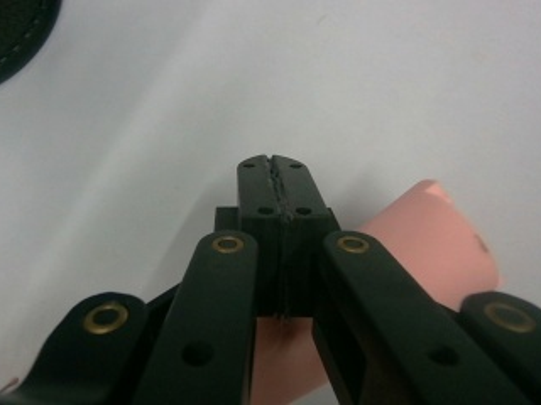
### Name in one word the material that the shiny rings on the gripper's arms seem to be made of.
Brass

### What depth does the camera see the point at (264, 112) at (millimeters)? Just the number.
126

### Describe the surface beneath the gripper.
It is a plain, whitish surface with soft shadows on it.

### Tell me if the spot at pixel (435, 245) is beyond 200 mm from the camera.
nope

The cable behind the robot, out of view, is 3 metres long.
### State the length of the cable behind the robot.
The cable behind the robot is 3 metres long.

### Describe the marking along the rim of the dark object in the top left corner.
a line of stitching

